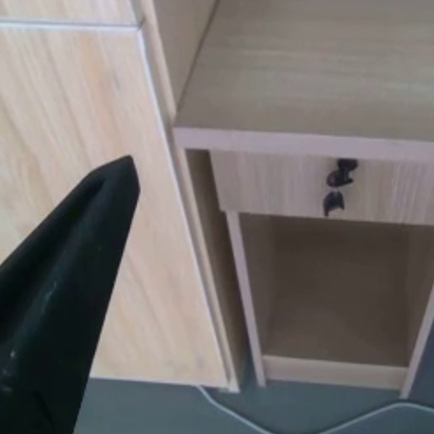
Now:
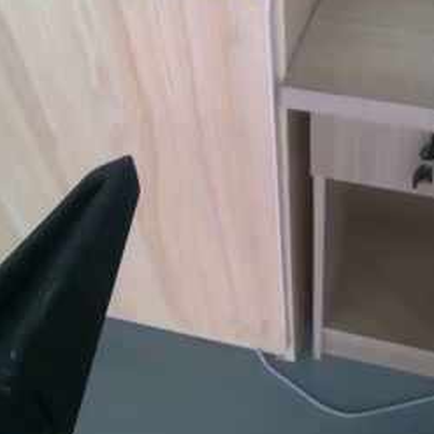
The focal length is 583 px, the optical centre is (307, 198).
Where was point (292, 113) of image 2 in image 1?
[190, 152]
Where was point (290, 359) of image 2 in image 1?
[234, 390]
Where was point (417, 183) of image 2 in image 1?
[329, 210]
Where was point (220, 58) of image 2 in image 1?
[102, 104]
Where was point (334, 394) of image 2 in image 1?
[283, 420]
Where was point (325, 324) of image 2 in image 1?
[265, 352]
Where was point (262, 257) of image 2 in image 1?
[185, 297]
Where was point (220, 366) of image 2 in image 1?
[161, 408]
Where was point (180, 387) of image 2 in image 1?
out of view
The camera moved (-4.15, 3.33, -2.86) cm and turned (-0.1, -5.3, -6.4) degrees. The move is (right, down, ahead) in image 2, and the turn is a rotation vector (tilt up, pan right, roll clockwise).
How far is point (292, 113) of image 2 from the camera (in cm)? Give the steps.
Match in image 1: (190, 152)
Lens distortion: small
Corrected for the turn = (190, 152) rotated by (0.1, 5.3, 6.4) degrees = (251, 142)
Disparity in x = 251 - 292 = -41 px
Pixels from centre = 251 - 307 = -56 px
Depth = (focal length * move right - pixels from centre * move ahead) / disparity = (583 * (-4.15) - (-56) * (-2.86)) / (-41) = (-2419.45 - 160.16) / (-41) = -2579.61 / (-41) = 62.9 cm
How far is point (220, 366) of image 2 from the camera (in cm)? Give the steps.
Match in image 1: (161, 408)
Lens distortion: small
Corrected for the turn = (161, 408) rotated by (0.1, 5.3, 6.4) degrees = (195, 388)
Disparity in x = 195 - 220 = -25 px
Pixels from centre = 195 - 307 = -112 px
Depth = (focal length * move right - pixels from centre * move ahead) / disparity = (583 * (-4.15) - (-112) * (-2.86)) / (-25) = (-2419.45 - 320.32) / (-25) = -2739.77 / (-25) = 109.6 cm
